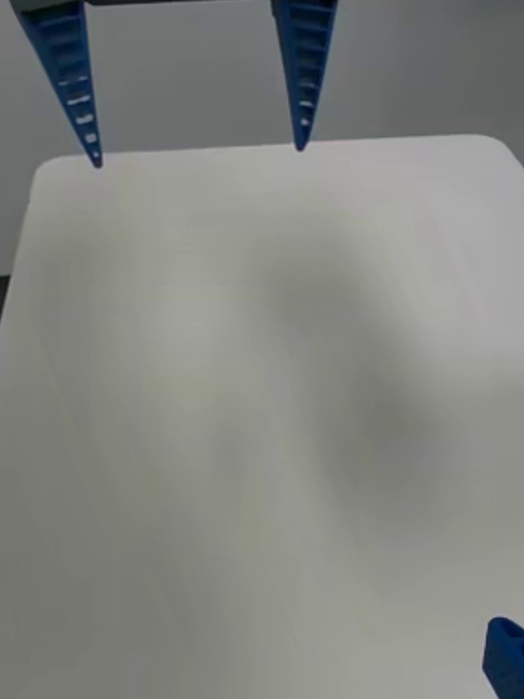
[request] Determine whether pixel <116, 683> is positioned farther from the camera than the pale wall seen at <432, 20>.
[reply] no
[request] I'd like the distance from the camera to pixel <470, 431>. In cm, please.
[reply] 57.7 centimeters
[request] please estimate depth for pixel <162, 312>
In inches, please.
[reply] 27.1 inches
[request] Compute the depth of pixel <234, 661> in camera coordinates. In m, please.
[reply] 0.416 meters
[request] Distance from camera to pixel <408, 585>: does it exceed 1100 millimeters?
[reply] no
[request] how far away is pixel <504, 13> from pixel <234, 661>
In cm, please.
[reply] 175.2 centimeters
